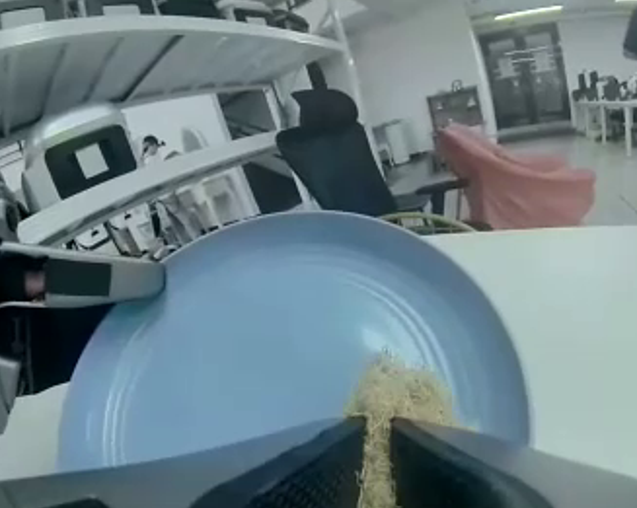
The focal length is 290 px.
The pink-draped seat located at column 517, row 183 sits 41 inches from the camera.
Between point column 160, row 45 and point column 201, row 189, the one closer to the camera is point column 160, row 45.
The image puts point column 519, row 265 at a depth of 10 inches.
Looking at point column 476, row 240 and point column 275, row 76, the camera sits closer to point column 476, row 240.
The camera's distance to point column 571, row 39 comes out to 129 inches.
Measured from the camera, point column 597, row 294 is 7 inches away.
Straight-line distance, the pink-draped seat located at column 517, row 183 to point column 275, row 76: 61 inches.
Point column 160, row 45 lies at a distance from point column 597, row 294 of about 50 inches.
